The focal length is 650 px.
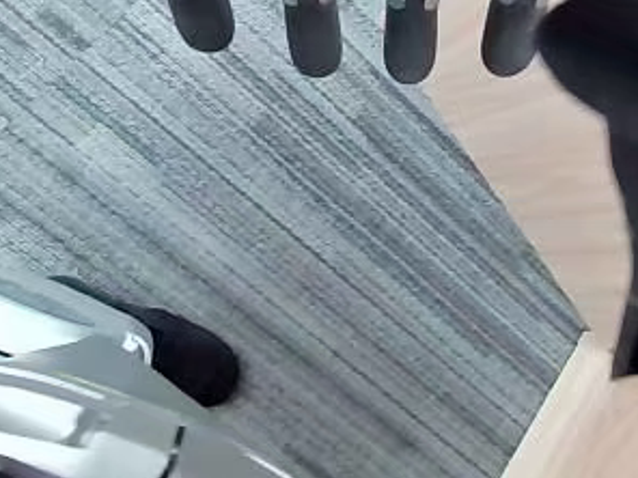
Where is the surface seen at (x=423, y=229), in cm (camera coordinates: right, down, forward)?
(11.0, -1.1, 67.6)

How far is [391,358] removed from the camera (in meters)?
0.66

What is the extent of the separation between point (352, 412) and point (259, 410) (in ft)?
0.30

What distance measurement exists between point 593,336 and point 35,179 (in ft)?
1.90

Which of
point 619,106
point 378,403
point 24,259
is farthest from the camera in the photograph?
point 378,403

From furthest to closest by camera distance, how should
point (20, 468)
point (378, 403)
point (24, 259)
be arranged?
point (378, 403), point (24, 259), point (20, 468)

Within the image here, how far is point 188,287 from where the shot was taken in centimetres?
60.8

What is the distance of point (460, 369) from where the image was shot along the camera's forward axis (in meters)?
0.68

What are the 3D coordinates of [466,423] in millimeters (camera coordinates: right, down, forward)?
(155, 190, 684)

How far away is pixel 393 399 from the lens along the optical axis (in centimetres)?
66.1

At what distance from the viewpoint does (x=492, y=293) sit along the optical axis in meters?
0.70

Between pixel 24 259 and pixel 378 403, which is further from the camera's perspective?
pixel 378 403

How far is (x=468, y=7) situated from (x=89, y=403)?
438 mm

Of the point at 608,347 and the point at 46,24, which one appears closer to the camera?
the point at 46,24

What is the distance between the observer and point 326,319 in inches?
25.33

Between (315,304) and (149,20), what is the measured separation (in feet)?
1.00

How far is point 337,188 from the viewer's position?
0.65 metres

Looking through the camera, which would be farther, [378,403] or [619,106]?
[378,403]

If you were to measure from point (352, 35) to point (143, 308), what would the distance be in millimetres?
334

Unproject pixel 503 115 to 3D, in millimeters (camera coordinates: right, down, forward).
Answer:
(160, -108, 546)

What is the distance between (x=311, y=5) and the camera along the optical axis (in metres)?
0.17

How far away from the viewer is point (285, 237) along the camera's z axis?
634mm

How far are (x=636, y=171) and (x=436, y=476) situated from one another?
671mm
